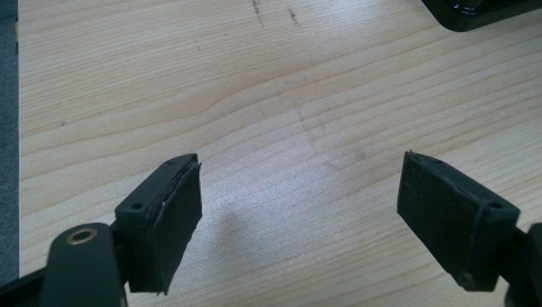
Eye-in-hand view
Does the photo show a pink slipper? Nope
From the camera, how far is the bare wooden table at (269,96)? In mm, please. 156 mm
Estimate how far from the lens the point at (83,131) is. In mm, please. 150 mm
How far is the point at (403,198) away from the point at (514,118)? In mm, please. 104 mm
